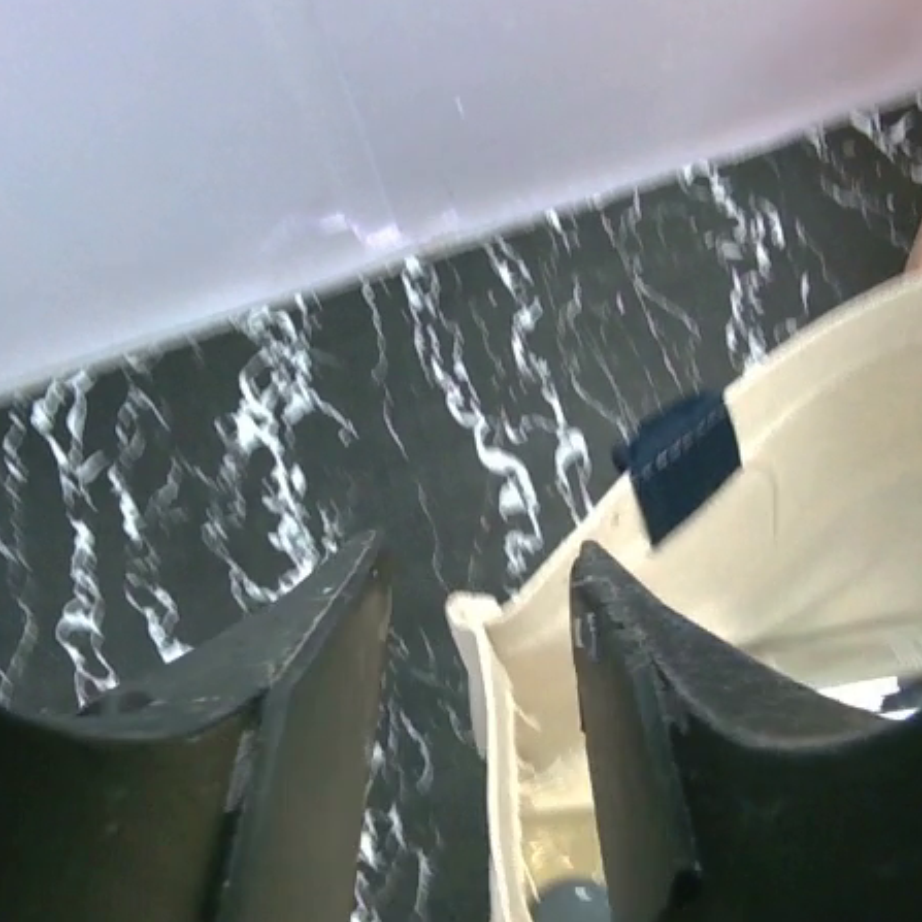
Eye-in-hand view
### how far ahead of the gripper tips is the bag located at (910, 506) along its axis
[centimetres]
10.8cm

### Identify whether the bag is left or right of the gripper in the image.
Right

